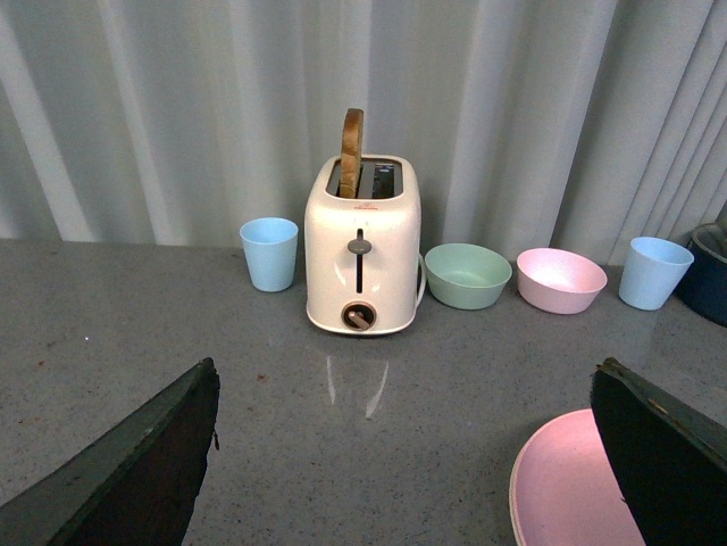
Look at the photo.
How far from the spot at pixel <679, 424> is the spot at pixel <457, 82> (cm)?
59.6

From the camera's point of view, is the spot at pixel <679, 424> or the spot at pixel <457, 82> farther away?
spot at pixel <457, 82>

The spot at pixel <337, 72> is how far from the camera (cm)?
60.4

